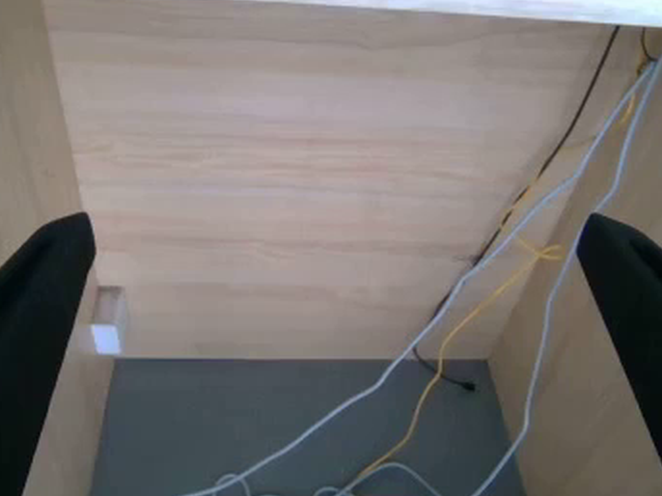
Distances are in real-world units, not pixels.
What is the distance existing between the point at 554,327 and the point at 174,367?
26.33 inches

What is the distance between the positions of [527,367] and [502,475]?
199mm

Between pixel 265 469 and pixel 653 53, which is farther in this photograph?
pixel 265 469

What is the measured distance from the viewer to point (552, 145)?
3.047 ft

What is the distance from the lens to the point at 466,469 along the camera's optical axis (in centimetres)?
114.1

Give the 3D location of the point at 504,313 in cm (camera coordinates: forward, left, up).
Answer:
(118.8, -31.2, -12.2)

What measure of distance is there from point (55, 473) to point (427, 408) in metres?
0.66

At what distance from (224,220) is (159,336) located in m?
0.31

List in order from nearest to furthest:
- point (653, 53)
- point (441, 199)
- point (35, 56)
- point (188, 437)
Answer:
1. point (35, 56)
2. point (653, 53)
3. point (441, 199)
4. point (188, 437)

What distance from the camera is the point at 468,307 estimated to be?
1.17 m

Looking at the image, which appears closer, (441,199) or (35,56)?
(35,56)

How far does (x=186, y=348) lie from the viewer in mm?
1190

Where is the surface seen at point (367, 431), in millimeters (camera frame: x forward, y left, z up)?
(1155, -62, -333)

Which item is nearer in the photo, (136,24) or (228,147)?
(136,24)

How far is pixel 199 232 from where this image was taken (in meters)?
0.99

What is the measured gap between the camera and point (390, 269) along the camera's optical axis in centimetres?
108.5

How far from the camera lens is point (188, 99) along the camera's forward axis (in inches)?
32.35

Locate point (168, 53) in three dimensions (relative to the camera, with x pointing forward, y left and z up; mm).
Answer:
(773, 199, 235)

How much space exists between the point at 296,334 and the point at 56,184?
1.794 ft

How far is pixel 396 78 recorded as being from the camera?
0.84 metres

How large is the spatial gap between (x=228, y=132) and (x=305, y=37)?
167 mm

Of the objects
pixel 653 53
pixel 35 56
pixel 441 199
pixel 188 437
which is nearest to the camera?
pixel 35 56

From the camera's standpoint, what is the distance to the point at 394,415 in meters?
1.18
